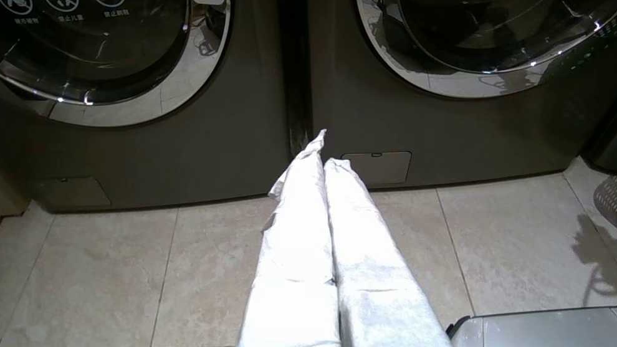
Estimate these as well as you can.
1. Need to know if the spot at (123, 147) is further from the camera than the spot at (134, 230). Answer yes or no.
No.
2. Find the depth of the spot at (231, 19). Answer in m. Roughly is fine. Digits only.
0.70
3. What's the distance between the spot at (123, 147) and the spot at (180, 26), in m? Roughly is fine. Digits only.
0.32
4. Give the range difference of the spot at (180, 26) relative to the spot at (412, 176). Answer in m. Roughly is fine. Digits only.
-0.33
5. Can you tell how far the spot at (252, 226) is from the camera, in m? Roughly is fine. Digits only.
1.02
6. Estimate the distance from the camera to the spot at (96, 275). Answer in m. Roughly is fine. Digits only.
0.94
